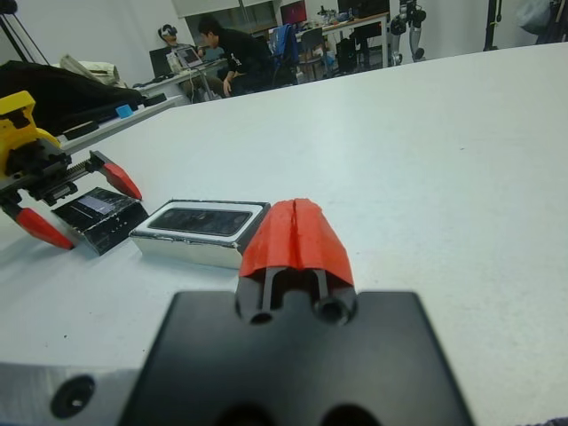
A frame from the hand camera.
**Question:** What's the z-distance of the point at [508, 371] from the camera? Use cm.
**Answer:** Around 9.5cm.

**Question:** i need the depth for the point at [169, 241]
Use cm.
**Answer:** Around 18.9cm.

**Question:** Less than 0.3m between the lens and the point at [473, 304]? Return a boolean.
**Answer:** True

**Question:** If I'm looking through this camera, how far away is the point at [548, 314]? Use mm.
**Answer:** Around 108mm.

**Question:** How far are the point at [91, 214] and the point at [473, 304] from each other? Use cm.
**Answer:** Around 30.0cm.

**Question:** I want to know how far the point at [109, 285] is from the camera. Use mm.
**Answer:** Around 194mm.

